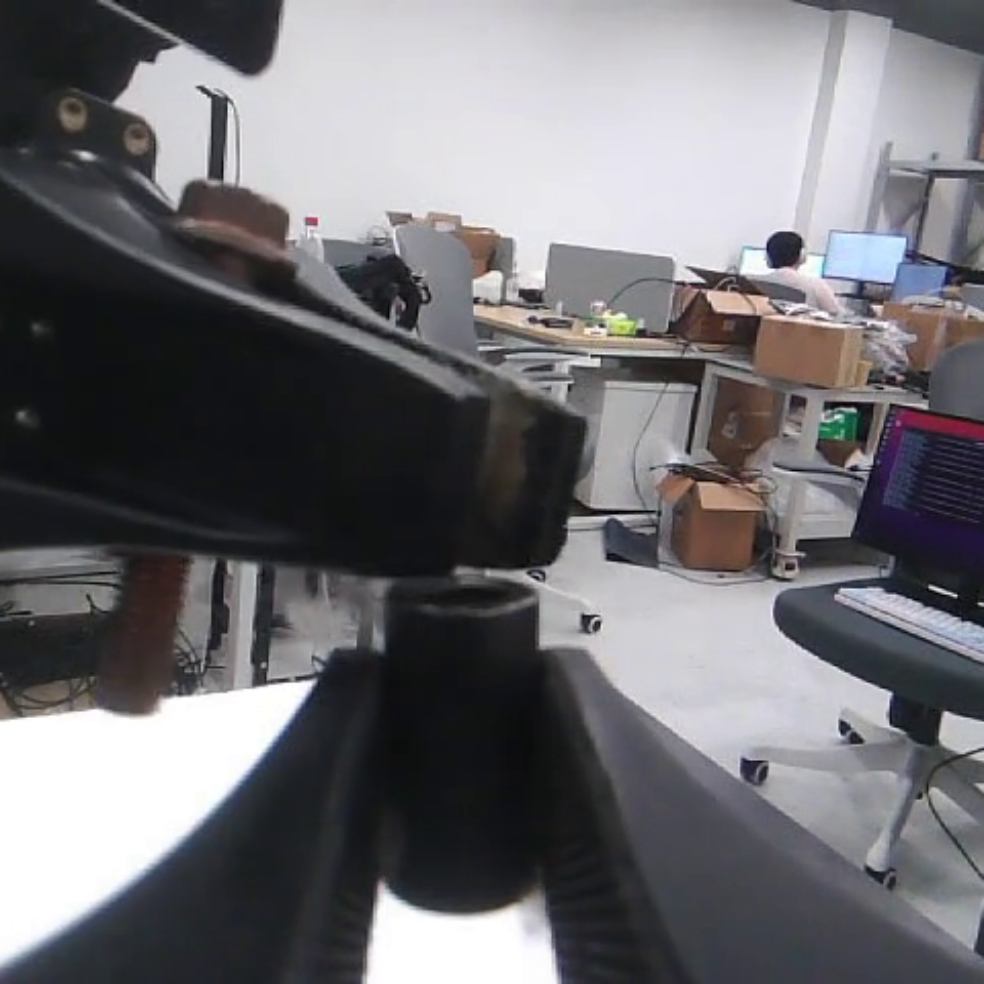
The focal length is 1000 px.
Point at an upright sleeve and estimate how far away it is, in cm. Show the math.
Position in the image: (458, 749)
Edge pixels: (460, 579), (467, 915)
Span in the image = √((467 − 460)² + (915 − 579)²) = 336 px
Physical span ≈ 3.5 cm
Depth = focal length × physical span / span in the image = 1000 × 3.5 / 336 = 10.4 cm
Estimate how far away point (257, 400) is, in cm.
12.1
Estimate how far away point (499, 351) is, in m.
3.399
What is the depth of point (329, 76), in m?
4.434
